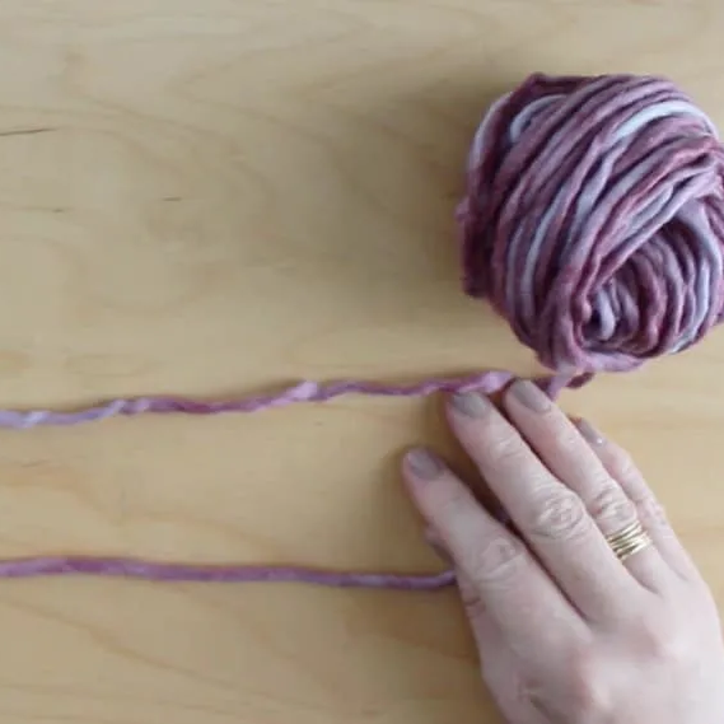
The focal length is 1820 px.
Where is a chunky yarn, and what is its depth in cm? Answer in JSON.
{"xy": [603, 220], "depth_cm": 60.5}
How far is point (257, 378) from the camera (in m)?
0.674
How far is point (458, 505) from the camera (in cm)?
66.8
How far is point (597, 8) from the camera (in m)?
0.661
